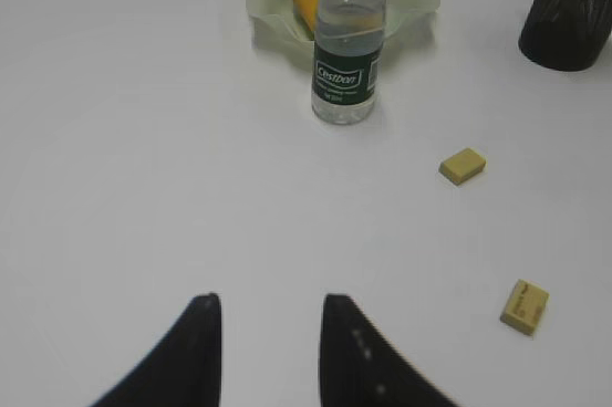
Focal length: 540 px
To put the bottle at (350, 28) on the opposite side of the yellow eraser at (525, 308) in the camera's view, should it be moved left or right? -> Right
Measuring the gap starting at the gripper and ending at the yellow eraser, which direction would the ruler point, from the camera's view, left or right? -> Right
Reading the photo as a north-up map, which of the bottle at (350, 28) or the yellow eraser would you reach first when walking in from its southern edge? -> The yellow eraser
